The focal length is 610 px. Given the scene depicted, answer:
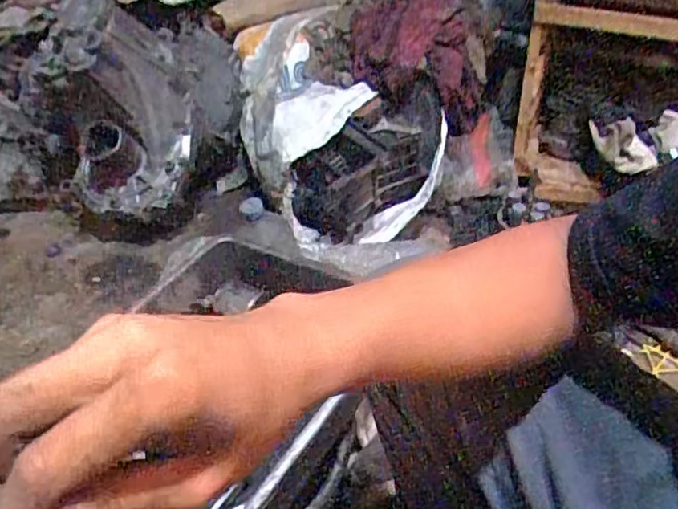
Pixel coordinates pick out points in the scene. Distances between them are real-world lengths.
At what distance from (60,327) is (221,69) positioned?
629mm

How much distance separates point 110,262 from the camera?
1.246 meters

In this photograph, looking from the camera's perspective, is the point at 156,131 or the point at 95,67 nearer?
the point at 95,67

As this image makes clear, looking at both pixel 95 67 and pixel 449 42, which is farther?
pixel 449 42

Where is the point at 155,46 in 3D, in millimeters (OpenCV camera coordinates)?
(-347, -394, 1177)

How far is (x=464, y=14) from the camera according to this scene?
1.331 meters

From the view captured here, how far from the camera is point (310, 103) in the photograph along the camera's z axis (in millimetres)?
1184

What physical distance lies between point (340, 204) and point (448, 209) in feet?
0.890

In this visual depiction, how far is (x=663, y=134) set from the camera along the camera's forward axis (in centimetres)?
114.1

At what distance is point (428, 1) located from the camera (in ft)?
4.335

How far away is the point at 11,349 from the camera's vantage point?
1.056 metres

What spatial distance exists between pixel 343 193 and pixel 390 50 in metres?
0.377

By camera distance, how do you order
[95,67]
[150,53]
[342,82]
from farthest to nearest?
[342,82]
[150,53]
[95,67]

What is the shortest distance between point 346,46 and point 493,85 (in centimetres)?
34.8

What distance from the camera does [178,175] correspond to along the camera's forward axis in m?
1.235

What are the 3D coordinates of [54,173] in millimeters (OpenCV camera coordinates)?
(-573, -164, 1261)

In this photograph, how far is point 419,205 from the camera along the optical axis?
124.6 cm

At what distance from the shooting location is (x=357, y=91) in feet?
3.949

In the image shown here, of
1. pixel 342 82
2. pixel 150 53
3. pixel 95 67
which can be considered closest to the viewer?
pixel 95 67

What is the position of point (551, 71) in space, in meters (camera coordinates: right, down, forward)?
(0.430, -0.371, 1.222)

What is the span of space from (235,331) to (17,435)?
0.089m

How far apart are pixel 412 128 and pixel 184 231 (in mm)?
517
